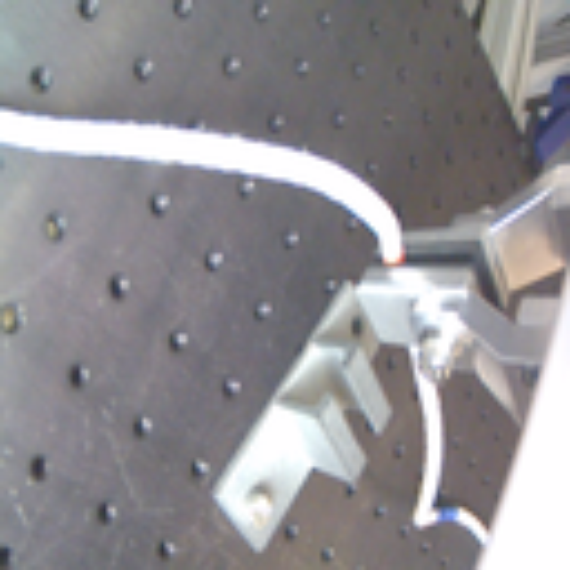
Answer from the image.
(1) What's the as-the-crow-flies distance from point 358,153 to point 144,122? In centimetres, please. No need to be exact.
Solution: Approx. 10 centimetres
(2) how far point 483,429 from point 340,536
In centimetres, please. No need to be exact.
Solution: Approx. 13 centimetres
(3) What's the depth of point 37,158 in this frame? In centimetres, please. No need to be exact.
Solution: Approx. 12 centimetres
